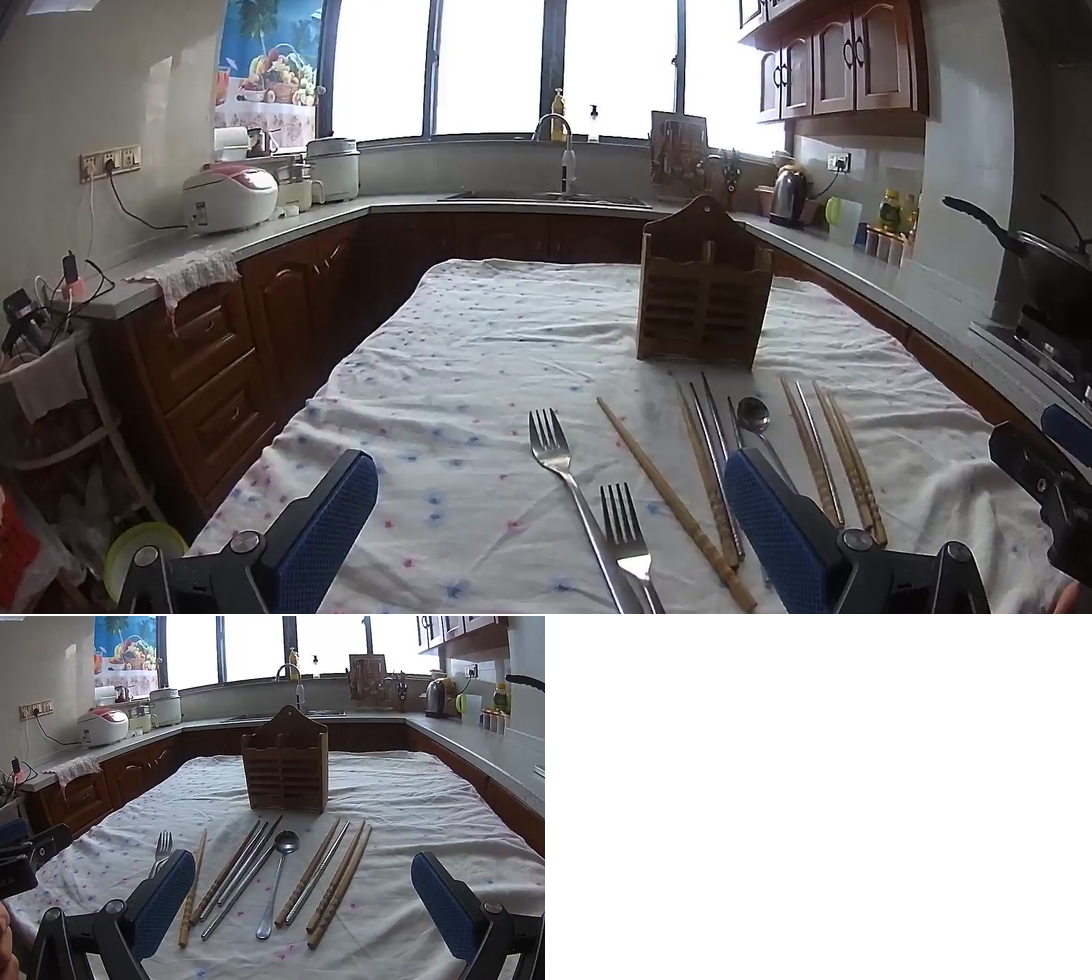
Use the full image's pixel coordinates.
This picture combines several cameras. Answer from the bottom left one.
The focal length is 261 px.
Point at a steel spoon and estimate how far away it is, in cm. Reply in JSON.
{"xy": [286, 843], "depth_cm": 34.8}
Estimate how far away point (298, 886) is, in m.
0.276
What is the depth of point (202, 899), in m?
0.259
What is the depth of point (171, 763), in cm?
150.1
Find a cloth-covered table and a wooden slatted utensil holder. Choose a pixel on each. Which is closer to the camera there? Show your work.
Cloth-covered table: pixel (402, 790), depth ≈ 51.7 cm
Wooden slatted utensil holder: pixel (286, 767), depth ≈ 44.8 cm
Compare the depths: 44.8 < 51.7
Closer to the camera: wooden slatted utensil holder
